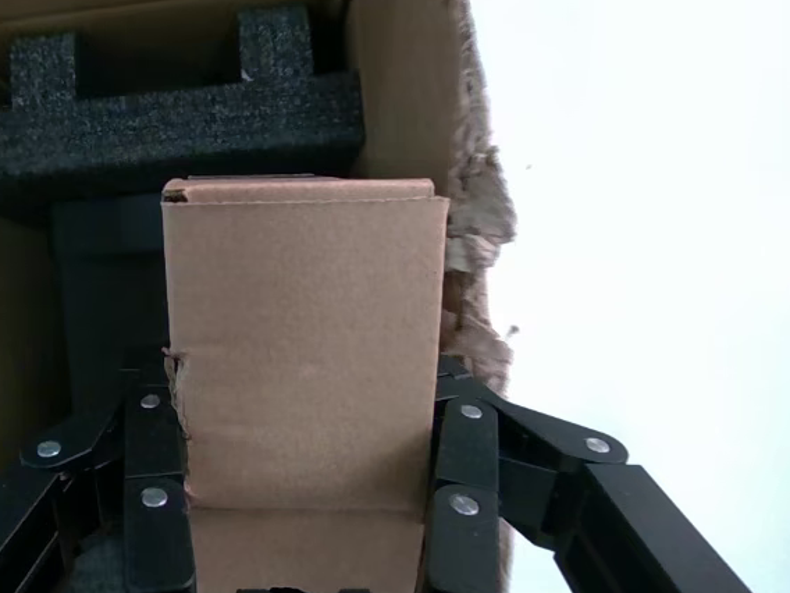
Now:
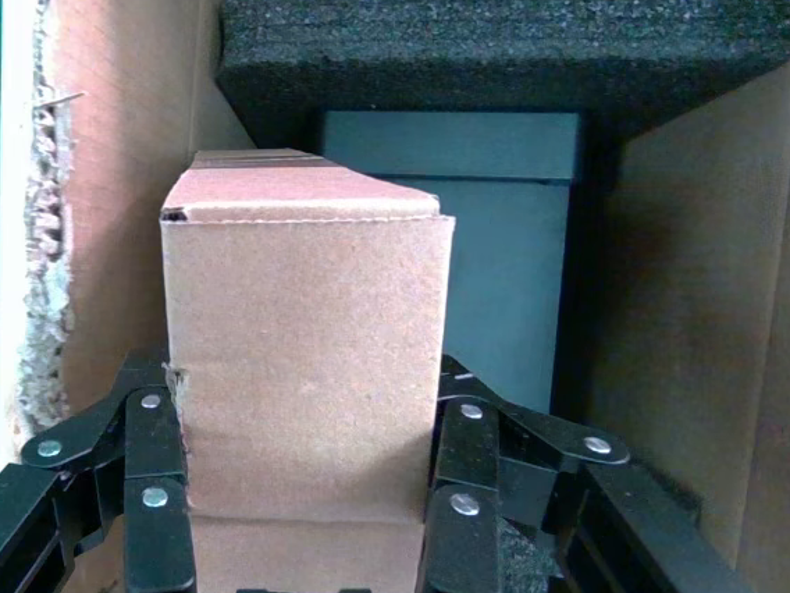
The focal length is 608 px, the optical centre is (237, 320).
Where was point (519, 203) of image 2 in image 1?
hidden
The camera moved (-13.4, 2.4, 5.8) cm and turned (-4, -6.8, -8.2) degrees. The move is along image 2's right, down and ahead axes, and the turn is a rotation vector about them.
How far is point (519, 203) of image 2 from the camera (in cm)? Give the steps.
In image 1: hidden, so can't triangulate
Depth by eye ≈ 33.2 cm
